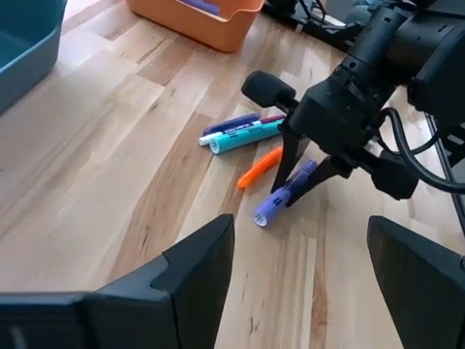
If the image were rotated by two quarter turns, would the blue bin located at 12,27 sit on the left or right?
right
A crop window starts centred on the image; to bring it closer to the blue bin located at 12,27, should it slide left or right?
left
